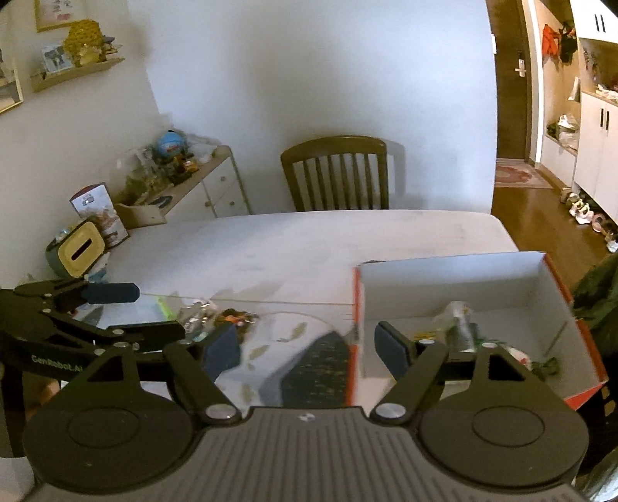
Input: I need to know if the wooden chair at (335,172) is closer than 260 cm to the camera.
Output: Yes.
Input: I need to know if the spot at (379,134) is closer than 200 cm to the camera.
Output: Yes.
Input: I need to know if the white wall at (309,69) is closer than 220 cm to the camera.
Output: Yes.
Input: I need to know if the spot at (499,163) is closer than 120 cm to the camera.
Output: No.
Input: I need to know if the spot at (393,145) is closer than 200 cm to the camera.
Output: Yes.
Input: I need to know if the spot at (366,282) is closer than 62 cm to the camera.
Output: Yes.
